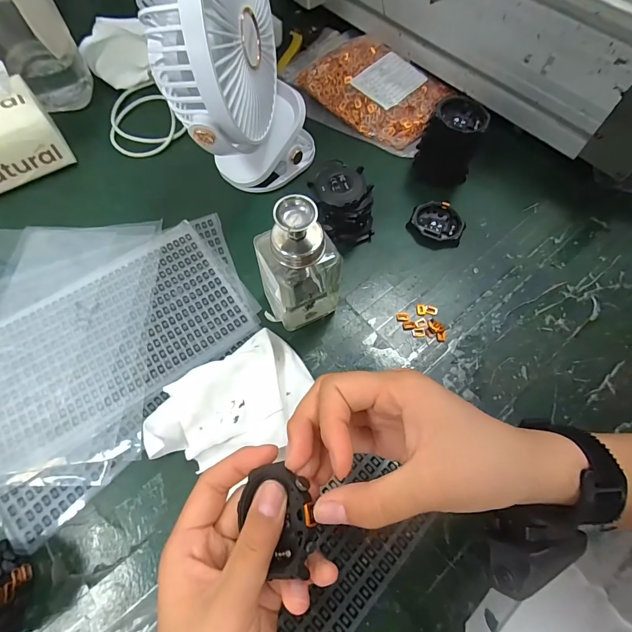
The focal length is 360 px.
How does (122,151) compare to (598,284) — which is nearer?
(598,284)

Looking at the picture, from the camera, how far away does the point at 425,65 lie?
1.478 ft

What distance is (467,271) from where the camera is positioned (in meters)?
0.36

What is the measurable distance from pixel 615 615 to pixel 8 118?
0.79m

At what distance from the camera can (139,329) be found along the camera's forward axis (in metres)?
0.32

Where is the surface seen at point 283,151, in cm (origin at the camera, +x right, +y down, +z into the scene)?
(-3.4, -17.0, 37.7)

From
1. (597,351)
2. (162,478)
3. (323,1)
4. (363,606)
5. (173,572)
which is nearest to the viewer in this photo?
(173,572)

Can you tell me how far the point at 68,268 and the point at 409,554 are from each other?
373mm

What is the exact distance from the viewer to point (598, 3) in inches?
11.71

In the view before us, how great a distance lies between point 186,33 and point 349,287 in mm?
221

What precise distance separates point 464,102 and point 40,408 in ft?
1.54

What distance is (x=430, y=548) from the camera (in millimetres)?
253

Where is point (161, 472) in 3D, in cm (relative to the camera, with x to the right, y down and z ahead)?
(-11.6, 11.7, 27.2)

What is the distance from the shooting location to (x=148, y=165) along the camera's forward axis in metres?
0.41

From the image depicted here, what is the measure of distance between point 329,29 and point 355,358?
48.1cm

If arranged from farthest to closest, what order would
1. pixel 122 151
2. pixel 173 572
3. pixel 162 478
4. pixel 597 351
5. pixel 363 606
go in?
pixel 122 151, pixel 597 351, pixel 162 478, pixel 363 606, pixel 173 572

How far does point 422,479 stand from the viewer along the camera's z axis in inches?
6.58

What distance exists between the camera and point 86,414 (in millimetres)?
286

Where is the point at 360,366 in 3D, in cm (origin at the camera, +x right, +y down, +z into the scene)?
(3.8, 4.3, 30.9)

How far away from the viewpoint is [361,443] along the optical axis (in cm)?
22.0

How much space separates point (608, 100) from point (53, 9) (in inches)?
22.11

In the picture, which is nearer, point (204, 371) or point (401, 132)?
point (204, 371)

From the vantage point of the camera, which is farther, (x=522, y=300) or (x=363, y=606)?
(x=522, y=300)
